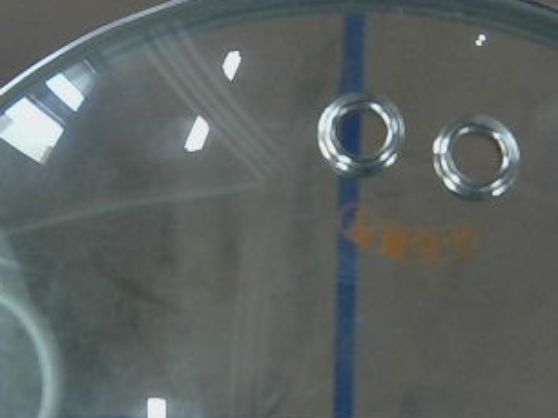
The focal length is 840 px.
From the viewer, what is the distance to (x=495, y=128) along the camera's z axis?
240mm

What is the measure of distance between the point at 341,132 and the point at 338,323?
15.5 centimetres

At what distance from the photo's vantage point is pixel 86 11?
40.3 cm

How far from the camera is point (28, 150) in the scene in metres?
0.214

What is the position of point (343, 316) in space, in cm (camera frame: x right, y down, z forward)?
(3.0, 4.9, 38.5)

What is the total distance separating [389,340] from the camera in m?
0.396

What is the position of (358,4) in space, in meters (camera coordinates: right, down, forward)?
(0.019, -0.050, 0.209)

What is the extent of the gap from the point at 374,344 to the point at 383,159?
15.1 cm

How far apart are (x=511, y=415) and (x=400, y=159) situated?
0.216 m

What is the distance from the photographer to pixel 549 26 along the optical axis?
0.213m

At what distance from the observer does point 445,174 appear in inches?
10.61

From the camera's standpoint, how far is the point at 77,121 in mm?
215

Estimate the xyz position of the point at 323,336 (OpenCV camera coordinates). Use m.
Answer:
(0.021, 0.059, 0.390)

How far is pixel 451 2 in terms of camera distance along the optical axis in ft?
0.689

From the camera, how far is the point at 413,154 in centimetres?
26.4
